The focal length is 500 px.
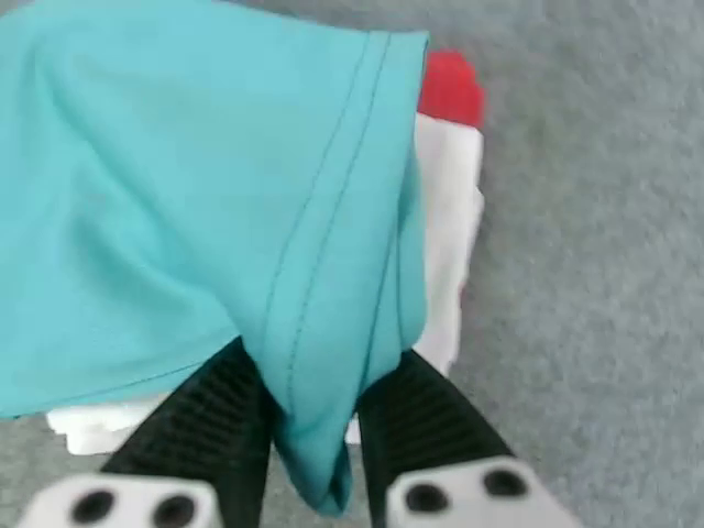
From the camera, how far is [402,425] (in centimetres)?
9.5

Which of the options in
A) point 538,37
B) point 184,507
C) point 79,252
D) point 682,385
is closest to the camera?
point 184,507

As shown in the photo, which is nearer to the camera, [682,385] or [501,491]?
[501,491]

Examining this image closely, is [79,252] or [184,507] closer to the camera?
[184,507]

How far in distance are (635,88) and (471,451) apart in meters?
0.252

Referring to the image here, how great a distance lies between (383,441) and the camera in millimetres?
91

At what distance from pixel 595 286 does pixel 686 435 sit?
11.3 cm

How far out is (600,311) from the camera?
0.887 ft

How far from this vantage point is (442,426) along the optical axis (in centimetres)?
9.3

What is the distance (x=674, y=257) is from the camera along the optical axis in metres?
0.279

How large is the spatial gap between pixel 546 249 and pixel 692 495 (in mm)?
185

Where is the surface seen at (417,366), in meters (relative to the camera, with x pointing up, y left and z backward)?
(-0.024, -0.016, -0.112)

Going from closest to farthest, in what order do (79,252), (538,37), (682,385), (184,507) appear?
(184,507) → (79,252) → (538,37) → (682,385)

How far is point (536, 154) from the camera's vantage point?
25.4 centimetres

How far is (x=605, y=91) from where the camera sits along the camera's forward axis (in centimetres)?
26.0

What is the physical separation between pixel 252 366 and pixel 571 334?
21.0 centimetres

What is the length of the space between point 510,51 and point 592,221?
0.320ft

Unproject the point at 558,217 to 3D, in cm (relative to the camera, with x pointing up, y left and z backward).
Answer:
(2.1, -11.0, -26.0)

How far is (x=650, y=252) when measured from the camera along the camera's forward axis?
0.275m

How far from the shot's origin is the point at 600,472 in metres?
0.281

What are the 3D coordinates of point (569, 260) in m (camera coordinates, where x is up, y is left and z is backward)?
(-0.001, -0.117, -0.264)

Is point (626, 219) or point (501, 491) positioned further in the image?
point (626, 219)

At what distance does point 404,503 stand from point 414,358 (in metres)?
0.044
